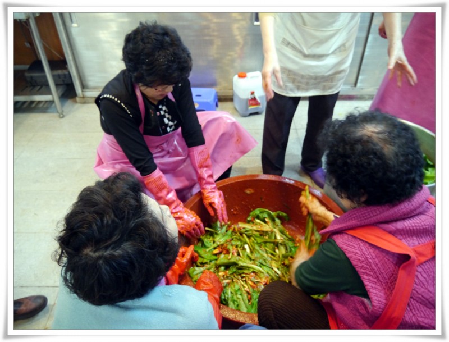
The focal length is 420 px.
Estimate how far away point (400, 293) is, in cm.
117.7
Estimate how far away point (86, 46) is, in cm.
282.5
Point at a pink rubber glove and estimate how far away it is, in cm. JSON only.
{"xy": [208, 183], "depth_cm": 184.6}
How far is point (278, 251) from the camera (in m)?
1.79
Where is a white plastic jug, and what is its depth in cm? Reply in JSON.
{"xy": [248, 93], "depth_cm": 280.2}
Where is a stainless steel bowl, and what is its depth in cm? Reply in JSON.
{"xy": [425, 145], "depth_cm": 187.3}
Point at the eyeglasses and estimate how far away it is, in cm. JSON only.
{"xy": [159, 88], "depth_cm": 154.5}
